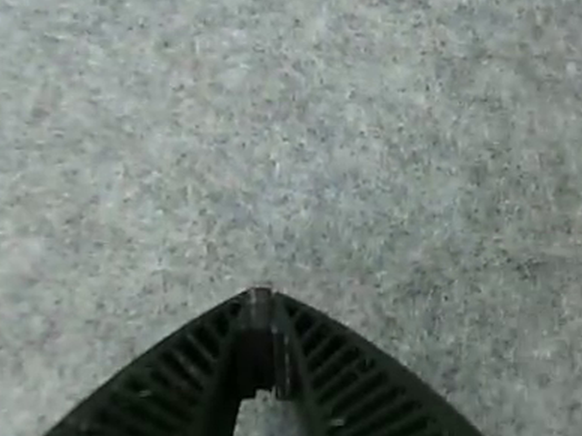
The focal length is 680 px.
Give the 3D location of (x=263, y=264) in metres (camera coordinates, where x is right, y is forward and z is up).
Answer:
(-0.006, 0.142, -0.010)

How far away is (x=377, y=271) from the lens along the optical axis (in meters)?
0.14

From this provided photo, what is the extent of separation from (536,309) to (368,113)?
5.4 centimetres

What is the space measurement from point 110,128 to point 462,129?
0.252 feet

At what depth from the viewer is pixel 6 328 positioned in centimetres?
13.7

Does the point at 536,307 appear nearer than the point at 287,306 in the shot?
No

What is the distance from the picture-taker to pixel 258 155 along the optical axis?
14.7 centimetres

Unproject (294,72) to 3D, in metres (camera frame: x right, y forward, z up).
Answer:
(0.001, 0.151, 0.032)

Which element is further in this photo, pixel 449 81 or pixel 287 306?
pixel 449 81

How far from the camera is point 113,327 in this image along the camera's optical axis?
13.8 centimetres

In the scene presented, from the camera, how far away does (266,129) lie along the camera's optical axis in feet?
0.48

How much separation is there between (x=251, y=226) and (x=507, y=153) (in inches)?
2.30

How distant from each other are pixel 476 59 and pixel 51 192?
9.8 cm

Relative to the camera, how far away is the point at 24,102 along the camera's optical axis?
14.7 centimetres

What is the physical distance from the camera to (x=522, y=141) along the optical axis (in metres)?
0.15

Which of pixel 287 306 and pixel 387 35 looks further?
pixel 387 35

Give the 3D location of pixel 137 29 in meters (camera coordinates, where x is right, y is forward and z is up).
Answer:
(-0.034, 0.152, 0.042)

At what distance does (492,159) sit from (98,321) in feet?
0.29

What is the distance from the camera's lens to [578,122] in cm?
15.1

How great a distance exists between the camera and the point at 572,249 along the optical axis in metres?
0.14
